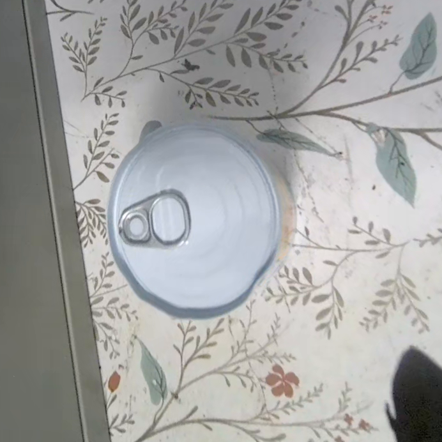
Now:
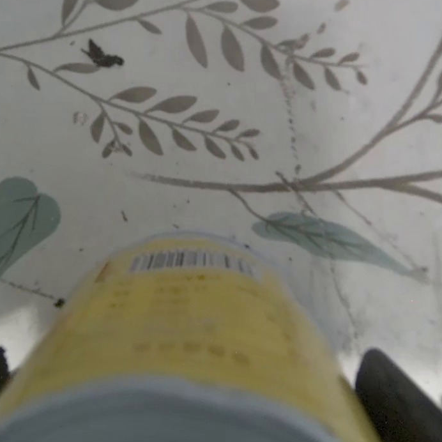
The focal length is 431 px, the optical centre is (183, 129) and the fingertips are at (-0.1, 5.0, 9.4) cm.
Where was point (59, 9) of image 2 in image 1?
[173, 48]
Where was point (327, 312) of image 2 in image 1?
[293, 176]
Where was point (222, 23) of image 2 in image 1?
[241, 47]
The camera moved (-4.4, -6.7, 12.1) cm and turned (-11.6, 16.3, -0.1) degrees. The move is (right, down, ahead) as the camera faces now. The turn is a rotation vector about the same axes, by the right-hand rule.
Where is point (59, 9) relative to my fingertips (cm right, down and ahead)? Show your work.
Same point in image 1: (173, 48)
Lens distortion: small
Corrected for the turn = (173, 48) rotated by (11.6, -16.3, 0.1) degrees = (41, -55)
Disparity in y = -55 − 9 = -64 px
Pixels from centre = -55 − 129 = -184 px
Depth = (focal length × move down − pixels from centre × move ahead) / disparity = (431 × (-6.7) − (-184) × 12.1) / (-64) = (-2887.7 − (-2226.4)) / (-64) = -661.3 / (-64) = 10.3 cm
Right of the camera ≈ -3.0 cm
Down from the camera ≈ -2.7 cm
From the fingertips = (right, down, depth) − fingertips = (-3.0, -2.7, 10.3) − (-0.1, 5.0, 9.4) = (-2.9, -7.7, 0.9) cm
Is that point where the fingertips would close? no
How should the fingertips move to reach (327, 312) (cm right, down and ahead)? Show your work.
Same point in image 1: (293, 176)
Lens distortion: small
Corrected for the turn = (293, 176) rotated by (11.6, -16.3, 0.1) degrees = (168, 88)
Disparity in y = 88 − 312 = -224 px
Pixels from centre = 88 − 129 = -41 px
Depth = (focal length × move down − pixels from centre × move ahead) / disparity = (431 × (-6.7) − (-41) × 12.1) / (-224) = (-2887.7 − (-496.1)) / (-224) = -2391.6 / (-224) = 10.7 cm
Right of the camera ≈ 3.6 cm
Down from the camera ≈ 4.3 cm
From the fingertips = (right, down, depth) − fingertips = (3.6, 4.3, 10.7) − (-0.1, 5.0, 9.4) = (3.7, -0.7, 1.3) cm
Is that point where the fingertips would close? maybe
